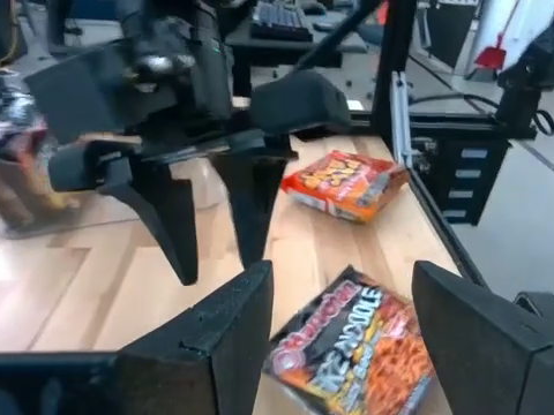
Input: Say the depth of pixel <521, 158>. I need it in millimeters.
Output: 2380 millimeters
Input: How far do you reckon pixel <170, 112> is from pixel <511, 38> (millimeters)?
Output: 4452 millimeters
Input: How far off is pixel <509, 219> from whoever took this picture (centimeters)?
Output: 183.3 centimeters
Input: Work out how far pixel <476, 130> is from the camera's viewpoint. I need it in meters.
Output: 0.605 meters
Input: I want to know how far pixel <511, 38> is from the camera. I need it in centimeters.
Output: 355.3 centimeters
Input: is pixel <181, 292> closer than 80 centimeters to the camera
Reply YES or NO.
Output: YES
